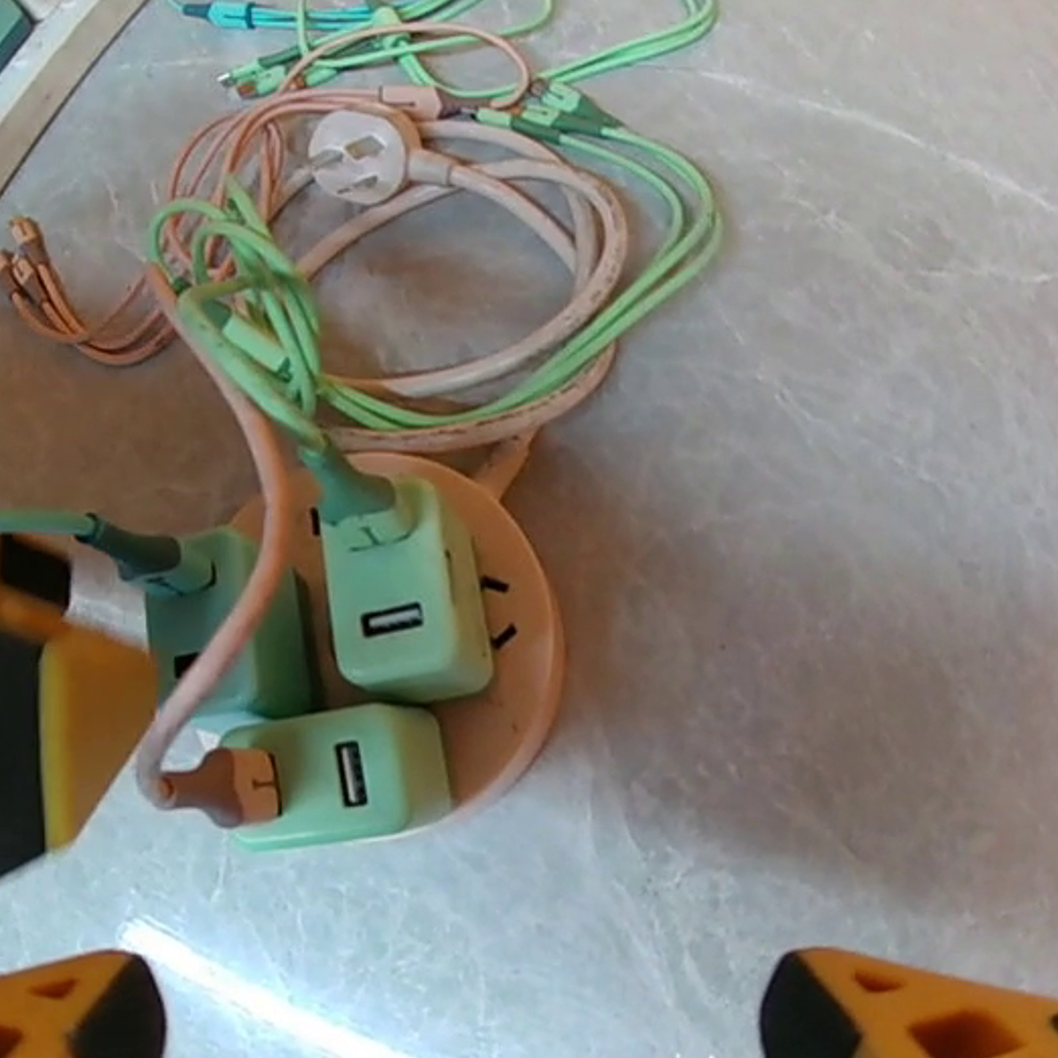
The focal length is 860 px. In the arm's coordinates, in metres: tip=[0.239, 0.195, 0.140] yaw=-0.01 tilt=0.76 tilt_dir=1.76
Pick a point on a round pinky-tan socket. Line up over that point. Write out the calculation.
Round pinky-tan socket: at (530, 667)
Spot straight below the gripper: (566, 863)
Gap right in the image ≈ -0.005 m
Gap up in the image ≈ 0.049 m
Image right, in the arm's axes = (cos(yaw), sin(yaw)) = (cos(-0.01), sin(-0.01)) = (1.000, -0.010)
Image up, in the arm's axes = (-sin(yaw), cos(yaw)) = (0.010, 1.000)
Move = gap right × image right + gap up × image up = -0.005 × (1.000, -0.010) + 0.049 × (0.010, 1.000) = (-0.005, 0.049) m
New position = tip + move = (0.239, 0.195) + (-0.005, 0.049) = (0.234, 0.244) m
Length of the move = √((-0.005)² + 0.049²) = 0.049 m
Already lined up (within 0.02 m)? 0.049 ≥ 0.02, so no
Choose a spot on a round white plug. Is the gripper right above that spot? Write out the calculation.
Round white plug: at (357, 146)
Spot straight below the gripper: (566, 863)
Gap right in the image ≈ -0.061 m
Gap up in the image ≈ 0.235 m
Image right, in the arm's axes = (cos(yaw), sin(yaw)) = (cos(-0.01), sin(-0.01)) = (1.000, -0.010)
Image up, in the arm's axes = (-sin(yaw), cos(yaw)) = (0.010, 1.000)
Move = gap right × image right + gap up × image up = -0.061 × (1.000, -0.010) + 0.235 × (0.010, 1.000) = (-0.059, 0.236) m
New position = tip + move = (0.239, 0.195) + (-0.059, 0.236) = (0.180, 0.431) m
Length of the move = √((-0.059)² + 0.236²) = 0.243 m
Lined up (within 0.02 m)? 0.243 ≥ 0.02, so no
